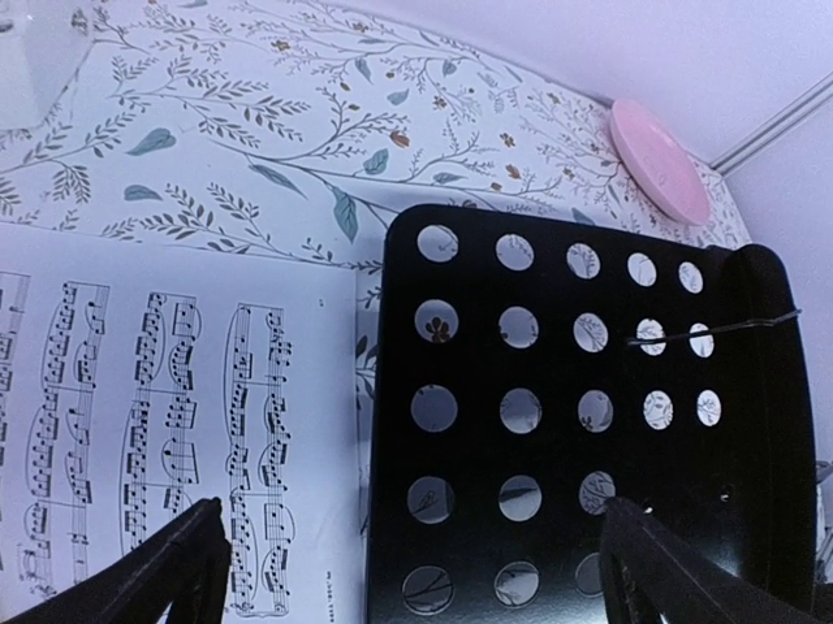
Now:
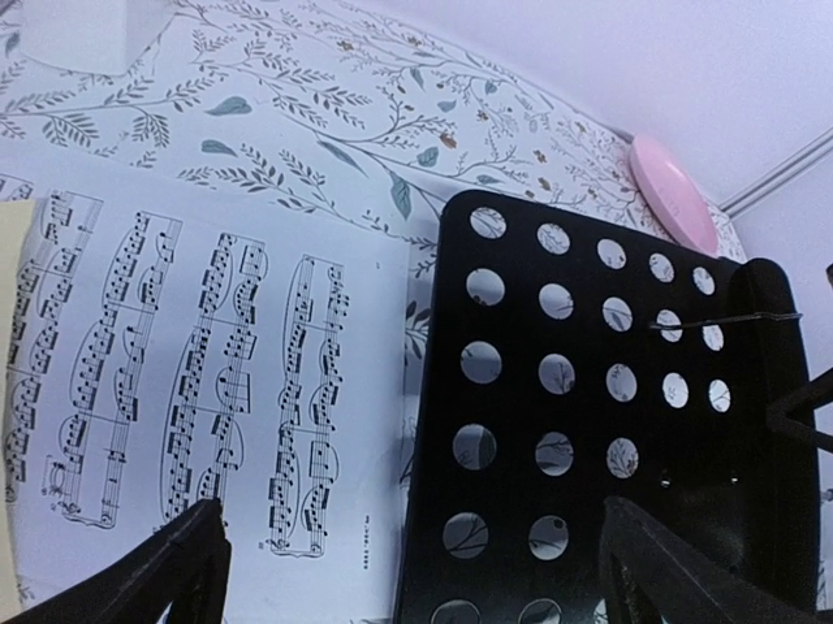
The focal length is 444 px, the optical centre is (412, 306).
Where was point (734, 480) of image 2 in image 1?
[725, 496]
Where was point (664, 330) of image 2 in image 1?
[645, 345]
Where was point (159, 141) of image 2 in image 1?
[80, 196]
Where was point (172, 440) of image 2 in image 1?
[127, 518]
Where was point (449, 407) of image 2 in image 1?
[401, 461]
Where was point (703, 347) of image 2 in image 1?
[690, 356]
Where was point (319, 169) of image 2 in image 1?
[252, 199]
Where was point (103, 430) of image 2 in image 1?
[63, 515]
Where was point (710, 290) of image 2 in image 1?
[697, 288]
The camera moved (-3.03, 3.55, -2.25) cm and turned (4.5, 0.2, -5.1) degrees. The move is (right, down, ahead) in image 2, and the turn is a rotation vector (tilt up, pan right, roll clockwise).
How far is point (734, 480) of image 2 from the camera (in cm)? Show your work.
Match in image 1: (725, 496)
Lens distortion: too large to triangulate
Estimated depth ≈ 21.8 cm
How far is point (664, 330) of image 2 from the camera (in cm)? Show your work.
Match in image 1: (645, 345)
Lens distortion: too large to triangulate
Estimated depth ≈ 25.0 cm
